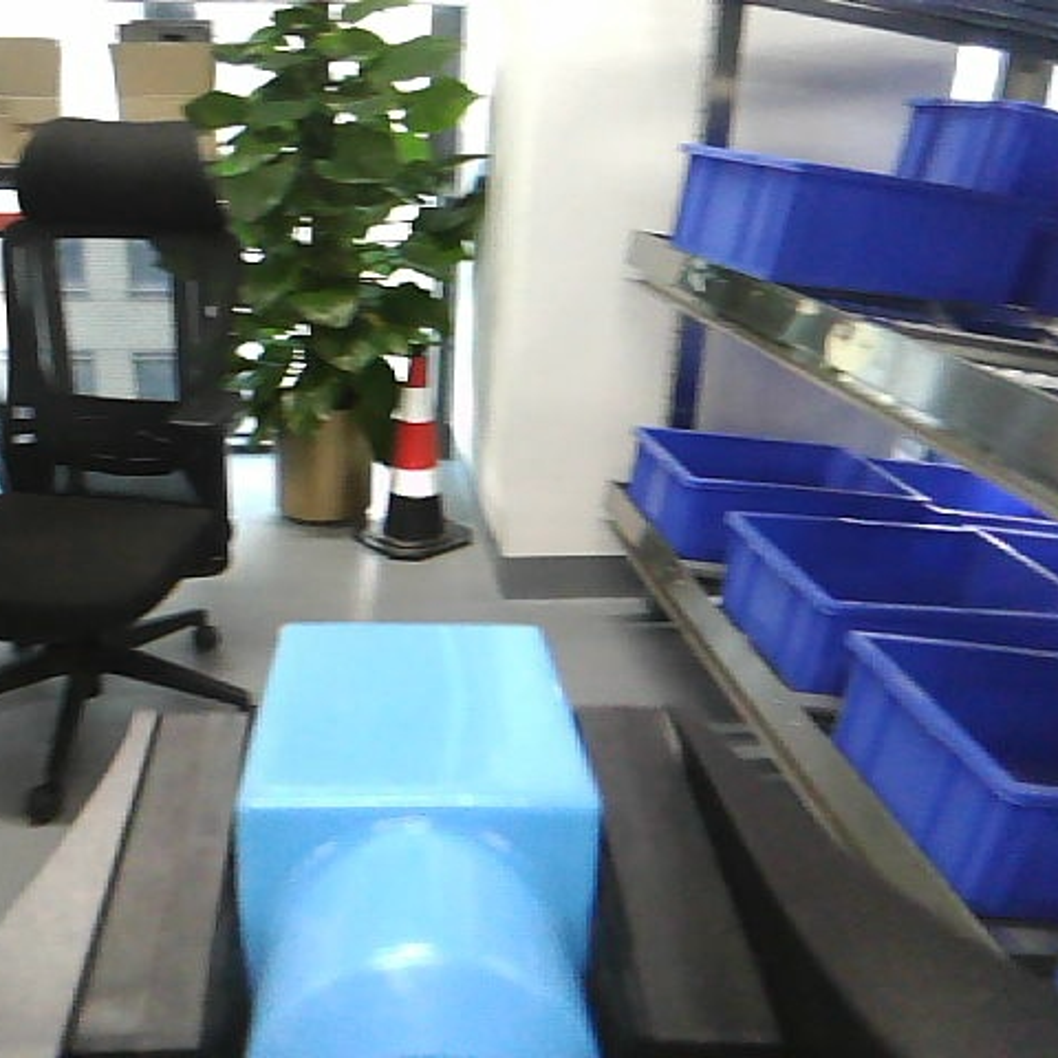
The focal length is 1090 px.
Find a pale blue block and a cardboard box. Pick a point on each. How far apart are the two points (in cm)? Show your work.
Pale blue block: at (386, 721), depth ≈ 9.8 cm
Cardboard box: at (3, 76), depth ≈ 253.3 cm
Gap in the image plane ≈ 134.5 cm
Depth gap = 253.3 − 9.8 = 243.5 cm
Total distance = √(gap in the image plane² + depth gap²) = √(134.5² + 243.5²) = 278.2 cm
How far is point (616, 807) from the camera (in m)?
0.10
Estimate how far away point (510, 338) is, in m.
2.34
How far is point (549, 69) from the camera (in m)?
2.11
